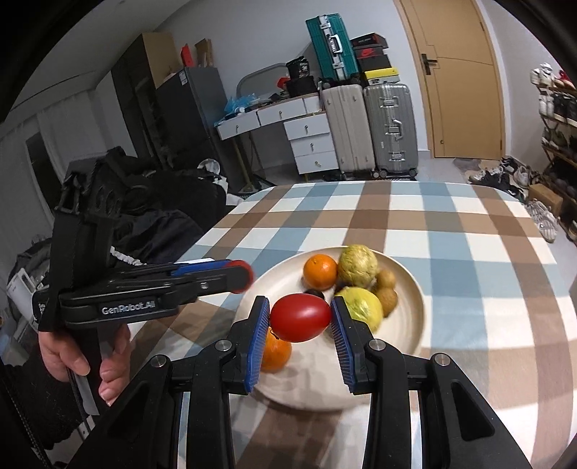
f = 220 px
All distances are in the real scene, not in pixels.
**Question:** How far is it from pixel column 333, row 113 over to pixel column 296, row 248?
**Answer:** It comes to 60.0 in.

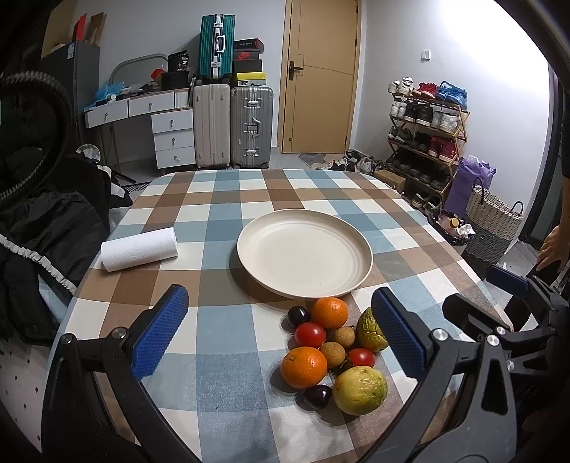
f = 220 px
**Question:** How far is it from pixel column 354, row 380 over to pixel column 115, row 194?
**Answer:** It comes to 44.8 in.

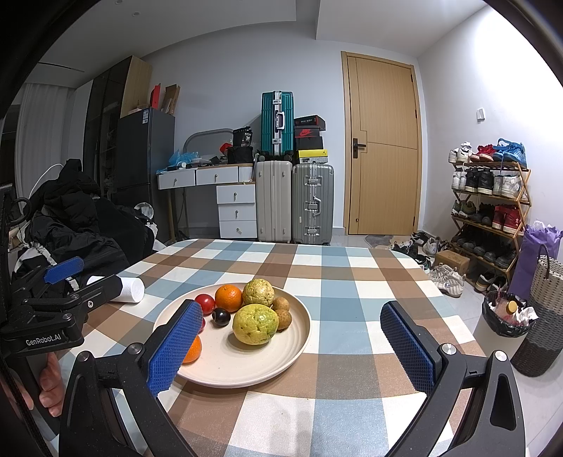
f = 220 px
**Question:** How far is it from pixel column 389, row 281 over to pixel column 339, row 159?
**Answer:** It comes to 80.8 in.

